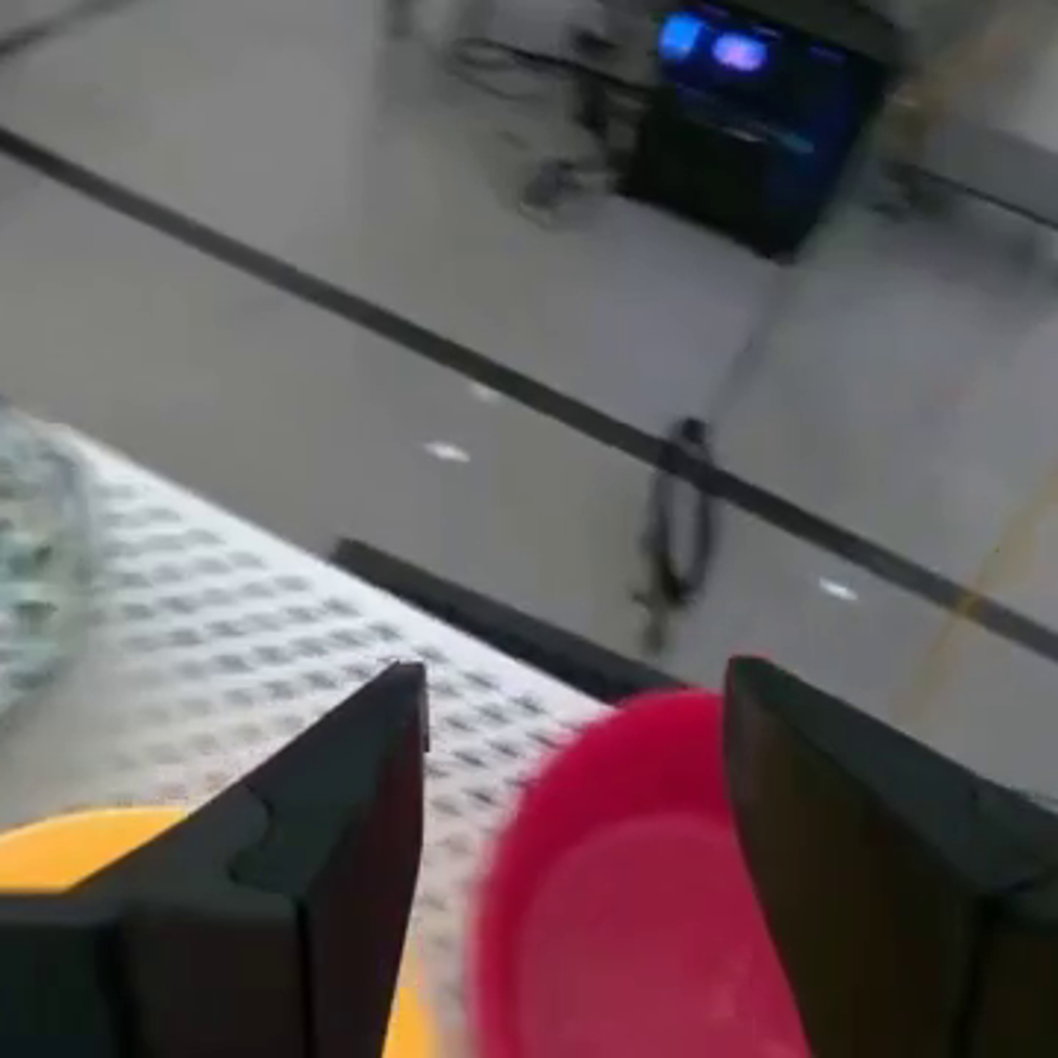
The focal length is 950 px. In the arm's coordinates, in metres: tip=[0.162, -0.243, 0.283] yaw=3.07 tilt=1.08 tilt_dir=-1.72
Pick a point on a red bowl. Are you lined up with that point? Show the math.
Red bowl: pixel (633, 880)
Spot straight below the gripper: (444, 974)
Offset right in the picture ~ 0.049 m
Offset up in the picture ~ 0.032 m
Picture right, in the arm's axes = (cos(yaw), sin(yaw)) = (cos(3.07), sin(3.07)) = (-0.997, 0.072)
Picture up, in the arm's axes = (-sin(yaw), cos(yaw)) = (-0.072, -0.997)
Move = offset right * picture right + offset up * picture up = 0.049 * (-0.997, 0.072) + 0.032 * (-0.072, -0.997) = (-0.051, -0.028) m
New position = tip + move = (0.162, -0.243) + (-0.051, -0.028) = (0.111, -0.271) m
Length of the move = sqrt((-0.051)**2 + (-0.028)**2) = 0.058 m
Lined up (within 0.02 m)? 0.058 >= 0.02, so no
